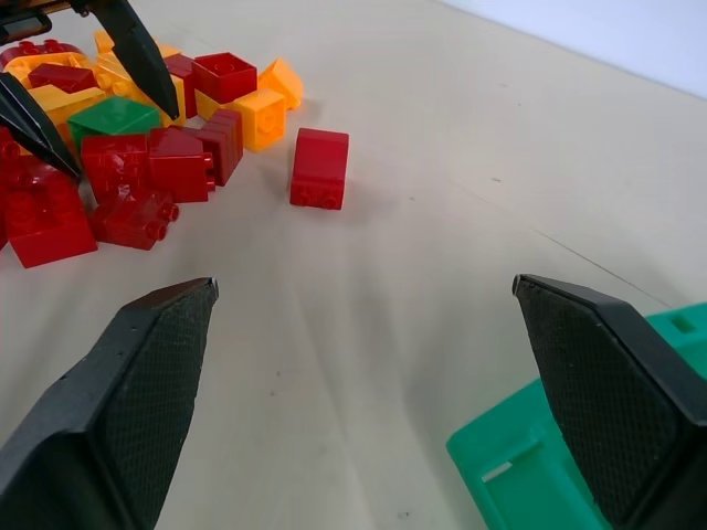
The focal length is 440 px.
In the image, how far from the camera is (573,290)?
0.273ft

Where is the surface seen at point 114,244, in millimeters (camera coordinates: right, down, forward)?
(-120, -11, 223)

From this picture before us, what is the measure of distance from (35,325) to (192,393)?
14.7cm

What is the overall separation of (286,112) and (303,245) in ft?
0.473

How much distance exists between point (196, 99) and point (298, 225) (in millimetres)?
123

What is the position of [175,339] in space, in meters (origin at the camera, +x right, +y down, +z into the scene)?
(-0.031, 0.013, 0.078)

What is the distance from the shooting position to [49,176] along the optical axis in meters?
0.210

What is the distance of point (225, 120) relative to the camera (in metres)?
0.257

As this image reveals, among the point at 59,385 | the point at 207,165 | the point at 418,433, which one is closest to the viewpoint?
the point at 59,385

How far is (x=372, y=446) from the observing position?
0.549 ft

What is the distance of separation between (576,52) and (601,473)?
0.564 m

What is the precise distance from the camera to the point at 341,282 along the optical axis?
22.2 centimetres

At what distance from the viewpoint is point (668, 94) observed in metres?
0.456

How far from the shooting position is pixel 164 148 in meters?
0.226

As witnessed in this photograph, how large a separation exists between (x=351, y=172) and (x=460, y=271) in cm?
9.9

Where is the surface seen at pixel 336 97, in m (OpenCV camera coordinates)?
(-0.009, -0.136, 0.352)

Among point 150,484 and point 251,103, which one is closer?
point 150,484

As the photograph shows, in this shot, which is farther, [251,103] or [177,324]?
[251,103]

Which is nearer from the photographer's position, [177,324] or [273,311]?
[177,324]

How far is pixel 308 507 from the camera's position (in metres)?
0.150

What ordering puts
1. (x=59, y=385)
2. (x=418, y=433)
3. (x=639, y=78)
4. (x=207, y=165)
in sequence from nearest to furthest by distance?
(x=59, y=385) < (x=418, y=433) < (x=207, y=165) < (x=639, y=78)

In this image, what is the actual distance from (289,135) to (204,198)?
0.094 m

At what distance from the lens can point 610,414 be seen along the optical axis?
6.8cm
